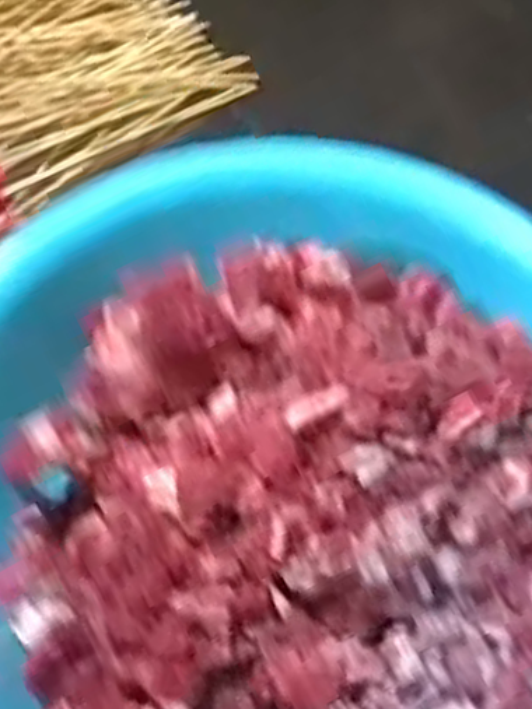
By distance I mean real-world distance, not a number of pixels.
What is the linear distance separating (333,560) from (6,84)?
427 millimetres

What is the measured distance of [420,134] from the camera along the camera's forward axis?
1.842 metres

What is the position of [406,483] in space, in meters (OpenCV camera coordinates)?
(0.056, 0.050, 0.434)

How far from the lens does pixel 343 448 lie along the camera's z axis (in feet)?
1.427

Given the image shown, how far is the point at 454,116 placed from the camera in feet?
5.907

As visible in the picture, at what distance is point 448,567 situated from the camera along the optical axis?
442 millimetres

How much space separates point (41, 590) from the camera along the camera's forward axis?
1.506 feet

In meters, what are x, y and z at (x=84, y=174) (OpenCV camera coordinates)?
(-0.118, -0.118, 0.697)

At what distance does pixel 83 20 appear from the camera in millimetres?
731

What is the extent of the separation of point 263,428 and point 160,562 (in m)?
0.066

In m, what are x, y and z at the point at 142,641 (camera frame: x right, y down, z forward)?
(-0.047, 0.109, 0.421)

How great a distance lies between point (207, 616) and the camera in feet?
1.335

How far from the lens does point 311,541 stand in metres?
0.415

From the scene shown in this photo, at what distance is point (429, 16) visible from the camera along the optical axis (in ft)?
5.736

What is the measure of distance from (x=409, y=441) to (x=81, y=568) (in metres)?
0.141
